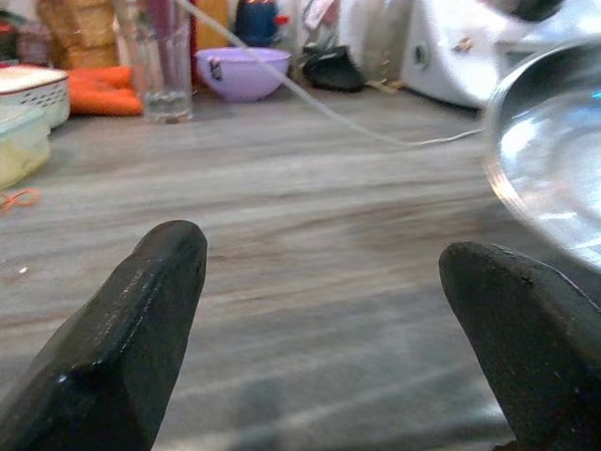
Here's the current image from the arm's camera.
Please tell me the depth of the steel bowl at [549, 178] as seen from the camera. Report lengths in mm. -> 219mm.
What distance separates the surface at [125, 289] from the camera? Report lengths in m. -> 0.067m.
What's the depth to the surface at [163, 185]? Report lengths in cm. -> 28.7cm.
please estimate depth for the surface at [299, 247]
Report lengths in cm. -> 21.8cm.
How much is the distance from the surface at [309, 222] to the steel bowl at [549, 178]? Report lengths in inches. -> 5.6in.
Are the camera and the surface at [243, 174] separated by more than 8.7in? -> Yes.
